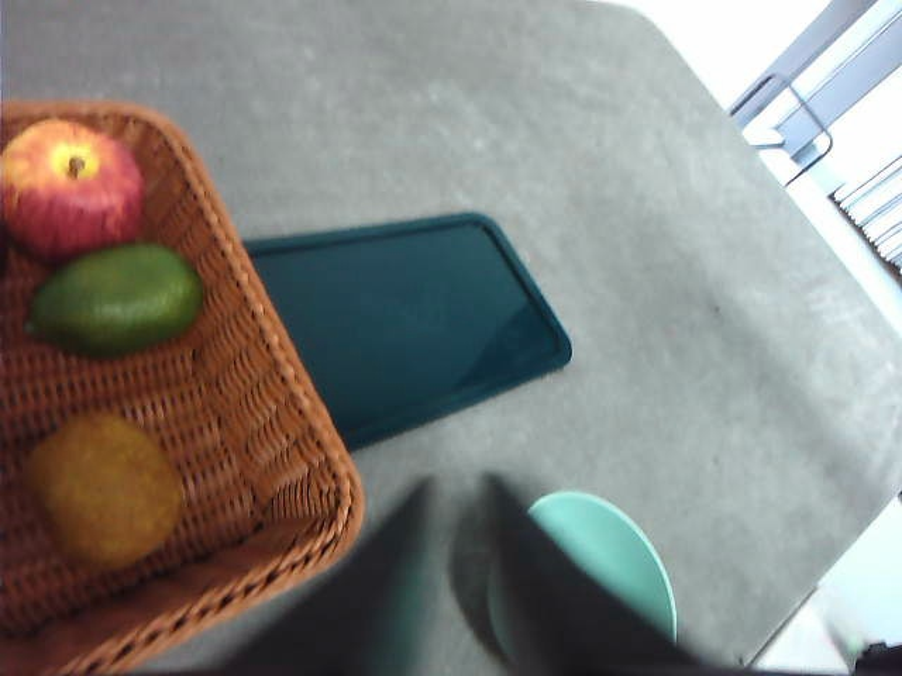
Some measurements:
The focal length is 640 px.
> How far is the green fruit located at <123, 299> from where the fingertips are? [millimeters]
265 mm from the fingertips.
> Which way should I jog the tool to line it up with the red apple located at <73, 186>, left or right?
Confirmed: left.
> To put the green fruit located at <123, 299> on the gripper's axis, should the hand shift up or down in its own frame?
In the end effector's frame, the vertical direction toward the green fruit located at <123, 299> is down.
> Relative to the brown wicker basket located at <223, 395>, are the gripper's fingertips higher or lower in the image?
In the image, the gripper's fingertips appear lower than the brown wicker basket located at <223, 395>.
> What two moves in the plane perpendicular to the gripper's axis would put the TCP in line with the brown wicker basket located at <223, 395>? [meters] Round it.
Aligning the claw with the brown wicker basket located at <223, 395> in the tool frame takes 0.13 m to the left and 0.08 m down.
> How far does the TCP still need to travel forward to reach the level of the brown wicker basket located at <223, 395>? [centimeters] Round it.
Looks like 22 cm.
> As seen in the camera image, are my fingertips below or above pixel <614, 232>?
The fingertips appear below pixel <614, 232> in the camera image.
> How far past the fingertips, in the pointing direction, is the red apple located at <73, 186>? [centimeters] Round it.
About 22 cm along the axis.
